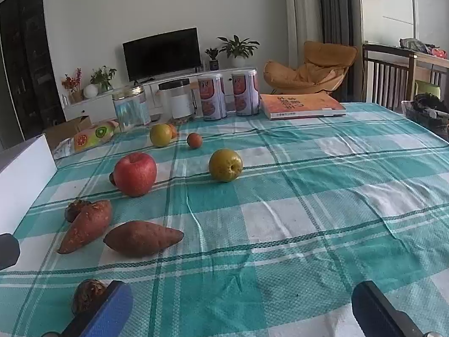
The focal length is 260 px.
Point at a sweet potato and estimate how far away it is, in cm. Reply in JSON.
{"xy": [136, 238], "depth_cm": 25.4}
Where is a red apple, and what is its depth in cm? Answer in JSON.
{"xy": [134, 171], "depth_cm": 34.6}
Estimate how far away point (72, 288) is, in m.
0.236
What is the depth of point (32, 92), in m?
2.258
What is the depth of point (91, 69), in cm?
240.3
